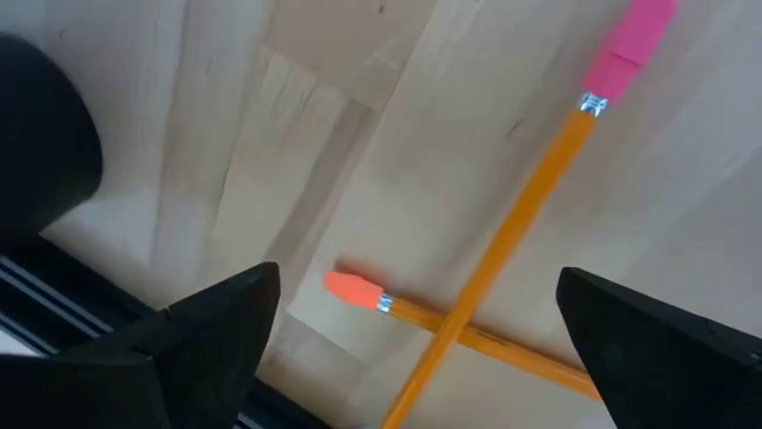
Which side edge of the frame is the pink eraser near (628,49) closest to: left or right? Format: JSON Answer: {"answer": "right"}
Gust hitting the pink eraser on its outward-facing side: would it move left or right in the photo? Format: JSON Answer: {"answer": "left"}
